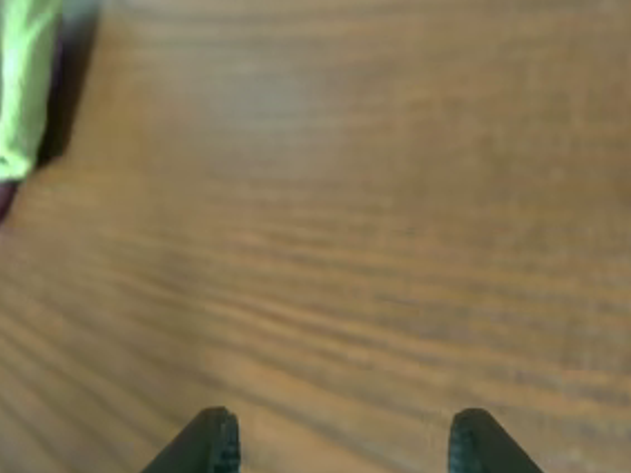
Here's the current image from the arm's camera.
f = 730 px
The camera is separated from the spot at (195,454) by 8 centimeters.
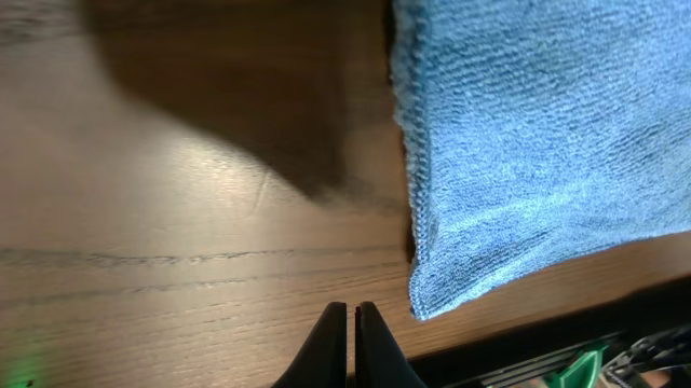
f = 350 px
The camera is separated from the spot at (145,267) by 10 centimeters.
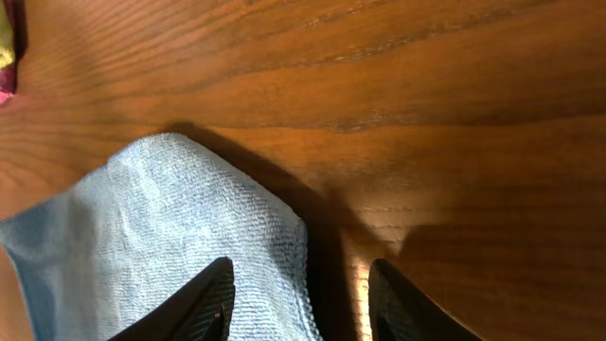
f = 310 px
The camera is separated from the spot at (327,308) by 12 centimeters.
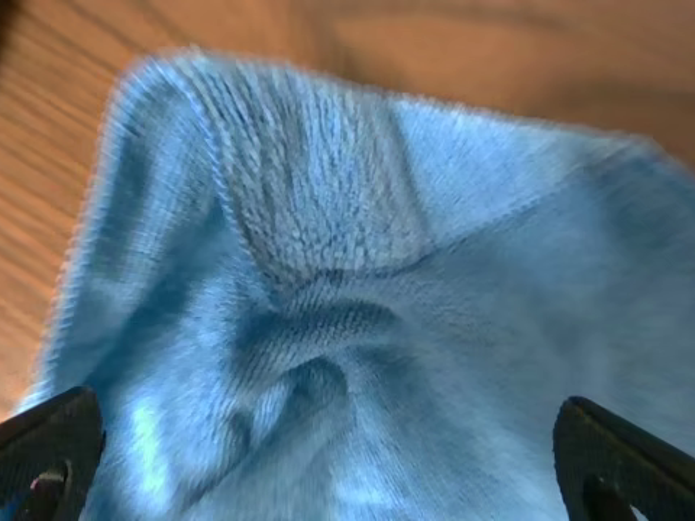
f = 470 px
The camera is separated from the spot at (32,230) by 17 centimeters.
